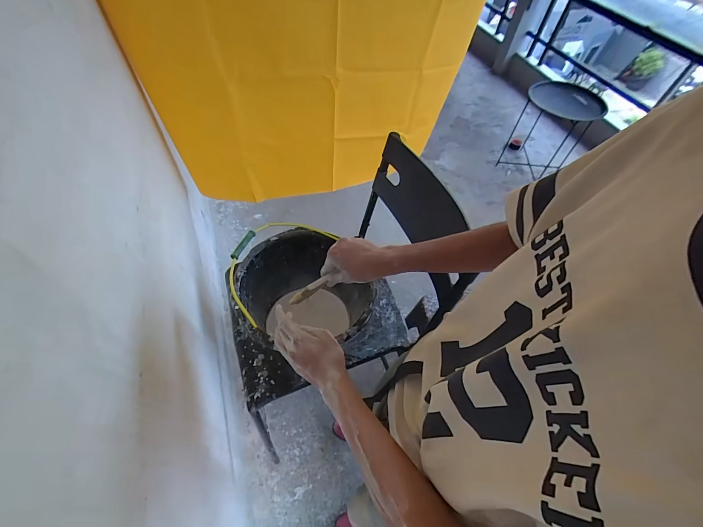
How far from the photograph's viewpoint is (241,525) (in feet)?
2.937

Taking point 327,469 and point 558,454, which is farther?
point 327,469

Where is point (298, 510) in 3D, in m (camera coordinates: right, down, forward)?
(-0.180, 0.846, 1.105)

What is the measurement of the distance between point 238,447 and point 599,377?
1.301 meters

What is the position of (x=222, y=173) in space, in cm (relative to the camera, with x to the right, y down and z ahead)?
(-50.9, -35.3, 126.8)

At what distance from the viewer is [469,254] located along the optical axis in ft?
1.588

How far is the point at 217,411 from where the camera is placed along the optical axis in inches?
41.77

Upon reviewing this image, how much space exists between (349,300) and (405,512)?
0.501 metres

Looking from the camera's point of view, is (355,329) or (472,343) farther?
(355,329)

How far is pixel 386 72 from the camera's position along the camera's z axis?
3.765 feet

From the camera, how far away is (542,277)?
0.879ft

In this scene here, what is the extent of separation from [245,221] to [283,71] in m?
0.949

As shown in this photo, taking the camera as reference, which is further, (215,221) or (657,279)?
(215,221)

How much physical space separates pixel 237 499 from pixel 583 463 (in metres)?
1.034

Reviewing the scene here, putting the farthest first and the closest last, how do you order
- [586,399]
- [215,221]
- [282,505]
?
[215,221] → [282,505] → [586,399]

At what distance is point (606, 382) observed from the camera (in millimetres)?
179

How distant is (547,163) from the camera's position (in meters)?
2.024

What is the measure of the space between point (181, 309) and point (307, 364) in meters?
0.704

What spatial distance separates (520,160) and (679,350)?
7.569 ft

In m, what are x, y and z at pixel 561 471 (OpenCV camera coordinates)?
(0.127, 0.126, 0.196)

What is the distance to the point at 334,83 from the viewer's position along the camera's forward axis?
1078mm

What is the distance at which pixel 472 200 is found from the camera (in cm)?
196.8

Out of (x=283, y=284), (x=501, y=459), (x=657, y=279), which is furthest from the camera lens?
(x=283, y=284)
